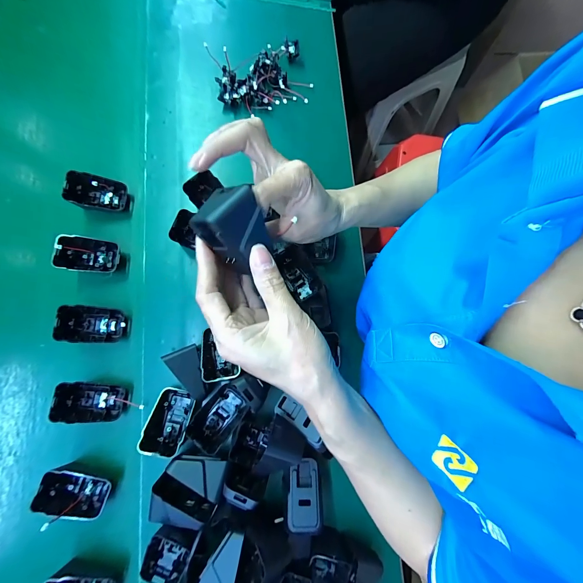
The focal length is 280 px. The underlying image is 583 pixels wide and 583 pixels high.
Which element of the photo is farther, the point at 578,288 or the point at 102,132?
the point at 102,132

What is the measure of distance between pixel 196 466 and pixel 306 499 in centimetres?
12.2

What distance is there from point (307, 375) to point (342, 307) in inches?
8.21

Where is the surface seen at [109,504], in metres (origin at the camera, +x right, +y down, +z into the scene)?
(-0.211, 0.247, 0.325)

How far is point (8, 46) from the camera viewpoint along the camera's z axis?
0.504 m

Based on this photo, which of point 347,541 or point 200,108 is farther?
point 200,108

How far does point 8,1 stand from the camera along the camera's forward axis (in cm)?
47.1

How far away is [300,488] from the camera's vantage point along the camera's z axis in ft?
0.966

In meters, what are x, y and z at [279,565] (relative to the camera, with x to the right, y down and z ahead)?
(-0.011, 0.263, 0.269)

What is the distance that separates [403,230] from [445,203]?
0.042m

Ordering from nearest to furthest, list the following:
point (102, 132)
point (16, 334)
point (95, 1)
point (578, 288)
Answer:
point (578, 288) < point (16, 334) < point (95, 1) < point (102, 132)

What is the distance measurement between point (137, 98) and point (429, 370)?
2.572 ft

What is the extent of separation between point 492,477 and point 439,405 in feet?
0.133

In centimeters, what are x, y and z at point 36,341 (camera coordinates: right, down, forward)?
(-34.1, 6.7, 37.6)

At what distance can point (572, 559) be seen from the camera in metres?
0.124

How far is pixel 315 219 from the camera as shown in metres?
0.250

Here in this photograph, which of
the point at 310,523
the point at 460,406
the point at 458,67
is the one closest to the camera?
the point at 460,406

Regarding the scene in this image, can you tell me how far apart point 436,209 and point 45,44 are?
753mm

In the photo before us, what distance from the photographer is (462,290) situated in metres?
0.185

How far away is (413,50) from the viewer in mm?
709

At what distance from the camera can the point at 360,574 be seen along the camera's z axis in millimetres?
291

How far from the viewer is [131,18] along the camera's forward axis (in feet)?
1.732

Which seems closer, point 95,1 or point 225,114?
point 225,114
